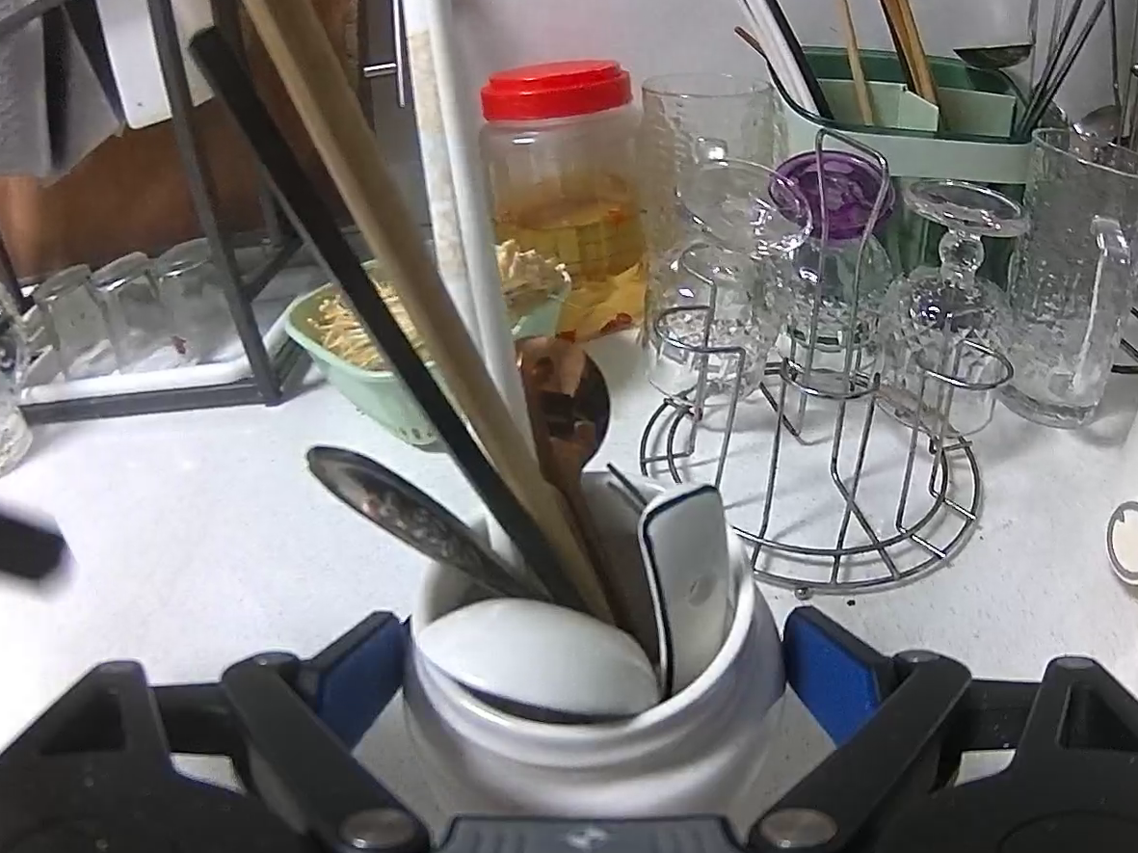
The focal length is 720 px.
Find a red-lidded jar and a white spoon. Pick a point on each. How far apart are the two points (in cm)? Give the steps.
Red-lidded jar: pixel (561, 174), depth ~ 39.8 cm
White spoon: pixel (532, 656), depth ~ 10.7 cm
Difference across the image ~ 19.2 cm
Depth difference = 39.8 - 10.7 = 29.1 cm
Total distance = sqrt(difference across the image**2 + depth difference**2) = sqrt(19.2**2 + 29.1**2) = 34.9 cm
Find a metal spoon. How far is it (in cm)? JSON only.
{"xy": [397, 512], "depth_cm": 11.5}
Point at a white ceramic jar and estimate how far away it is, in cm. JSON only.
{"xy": [580, 724], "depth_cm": 10.3}
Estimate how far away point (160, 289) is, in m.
0.435
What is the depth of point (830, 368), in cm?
34.4
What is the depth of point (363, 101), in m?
0.405
